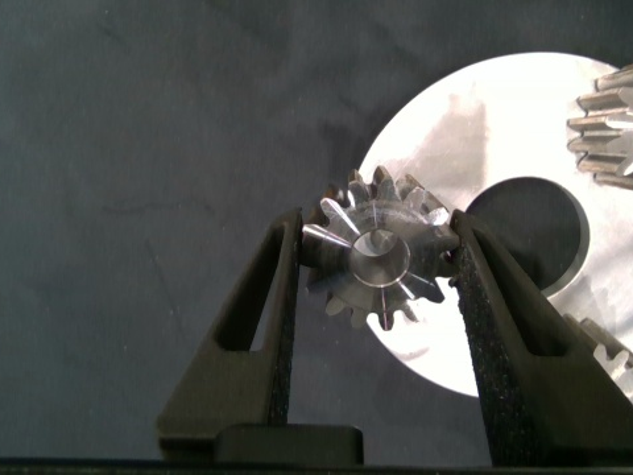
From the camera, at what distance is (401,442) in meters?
0.20

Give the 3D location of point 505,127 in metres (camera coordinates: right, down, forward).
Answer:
(0.072, -0.042, 0.158)

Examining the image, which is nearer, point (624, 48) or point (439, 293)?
point (439, 293)

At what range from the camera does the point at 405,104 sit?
16.6cm

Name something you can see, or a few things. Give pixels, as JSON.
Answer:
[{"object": "white ring-shaped disc", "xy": [496, 132]}]

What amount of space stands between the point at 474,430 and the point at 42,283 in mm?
212

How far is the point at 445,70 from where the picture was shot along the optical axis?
161 mm

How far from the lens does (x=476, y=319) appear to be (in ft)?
0.32

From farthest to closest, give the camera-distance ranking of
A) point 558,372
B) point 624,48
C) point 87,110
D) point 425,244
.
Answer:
point 87,110
point 624,48
point 425,244
point 558,372

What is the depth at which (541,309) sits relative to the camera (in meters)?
0.09

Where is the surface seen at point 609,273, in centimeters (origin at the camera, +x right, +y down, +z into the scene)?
(12.0, 1.5, 16.7)

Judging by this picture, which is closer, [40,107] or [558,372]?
[558,372]

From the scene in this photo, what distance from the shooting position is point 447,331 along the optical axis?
0.18m

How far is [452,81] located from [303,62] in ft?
0.19

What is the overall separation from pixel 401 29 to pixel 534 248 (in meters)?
0.10

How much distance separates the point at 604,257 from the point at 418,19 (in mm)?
120

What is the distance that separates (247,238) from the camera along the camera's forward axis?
18.6 centimetres

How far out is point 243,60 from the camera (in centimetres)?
17.0
